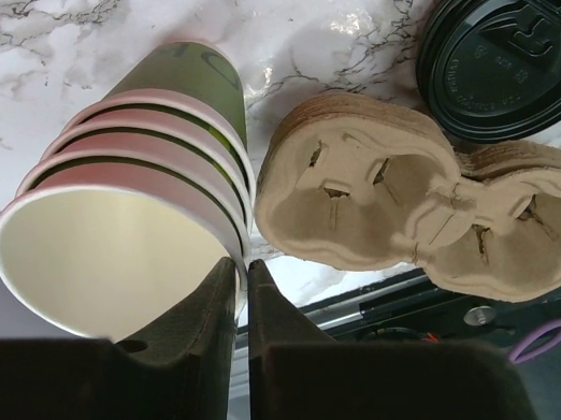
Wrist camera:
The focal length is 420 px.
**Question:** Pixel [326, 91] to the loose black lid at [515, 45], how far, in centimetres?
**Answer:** 10.6

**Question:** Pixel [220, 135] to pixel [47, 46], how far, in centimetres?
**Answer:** 16.4

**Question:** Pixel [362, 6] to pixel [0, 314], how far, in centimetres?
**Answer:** 38.2

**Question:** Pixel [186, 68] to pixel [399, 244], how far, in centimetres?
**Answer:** 16.8

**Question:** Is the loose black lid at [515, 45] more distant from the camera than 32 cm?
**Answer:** No

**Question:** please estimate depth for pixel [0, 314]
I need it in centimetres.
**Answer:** 36.1

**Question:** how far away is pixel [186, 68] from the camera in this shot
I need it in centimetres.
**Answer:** 20.1

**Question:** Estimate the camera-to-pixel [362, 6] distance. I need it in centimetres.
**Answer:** 23.9

